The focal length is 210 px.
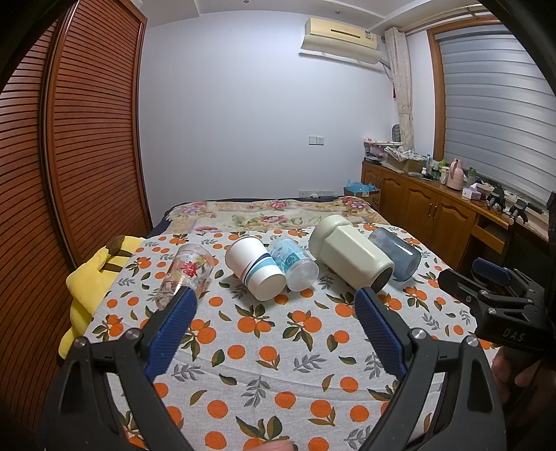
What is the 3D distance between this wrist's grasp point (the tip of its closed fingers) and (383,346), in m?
0.07

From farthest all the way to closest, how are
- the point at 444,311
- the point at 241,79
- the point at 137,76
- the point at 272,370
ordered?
the point at 241,79 → the point at 137,76 → the point at 444,311 → the point at 272,370

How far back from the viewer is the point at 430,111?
147.5 centimetres

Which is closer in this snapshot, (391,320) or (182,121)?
(391,320)

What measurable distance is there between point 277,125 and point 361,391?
224.4 centimetres

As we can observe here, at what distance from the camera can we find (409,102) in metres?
1.65

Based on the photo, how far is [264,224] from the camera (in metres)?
1.18

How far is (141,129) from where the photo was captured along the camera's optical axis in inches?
69.66

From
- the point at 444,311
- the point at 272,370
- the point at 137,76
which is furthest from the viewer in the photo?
the point at 137,76

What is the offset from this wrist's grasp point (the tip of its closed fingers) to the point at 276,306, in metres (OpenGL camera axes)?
(0.000, -0.073, -0.162)

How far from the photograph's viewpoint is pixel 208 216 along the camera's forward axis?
4.065ft

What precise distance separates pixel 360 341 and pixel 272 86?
2.27 meters

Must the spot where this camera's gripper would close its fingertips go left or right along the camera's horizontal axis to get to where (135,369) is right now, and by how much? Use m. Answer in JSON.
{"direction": "left", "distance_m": 0.047}

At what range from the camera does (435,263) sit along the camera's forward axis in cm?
37.9

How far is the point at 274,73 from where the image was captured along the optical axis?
1.76m

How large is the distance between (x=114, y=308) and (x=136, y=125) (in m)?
1.18

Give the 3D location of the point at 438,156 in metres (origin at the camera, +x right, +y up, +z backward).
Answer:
(1.572, 0.722, -1.540)

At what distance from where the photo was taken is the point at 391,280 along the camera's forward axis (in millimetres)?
340

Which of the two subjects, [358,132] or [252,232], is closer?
[252,232]

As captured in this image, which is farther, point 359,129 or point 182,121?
point 359,129

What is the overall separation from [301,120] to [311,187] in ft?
2.52

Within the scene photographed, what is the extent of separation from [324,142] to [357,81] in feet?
2.90

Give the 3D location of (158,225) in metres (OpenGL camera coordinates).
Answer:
(-0.697, 0.030, -1.124)

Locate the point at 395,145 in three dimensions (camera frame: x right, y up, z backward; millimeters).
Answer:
(1271, 911, -1892)

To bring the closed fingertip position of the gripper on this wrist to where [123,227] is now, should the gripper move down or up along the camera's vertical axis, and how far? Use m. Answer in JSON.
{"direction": "up", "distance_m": 0.054}

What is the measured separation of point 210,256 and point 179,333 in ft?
0.79

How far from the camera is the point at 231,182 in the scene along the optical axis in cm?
221.9
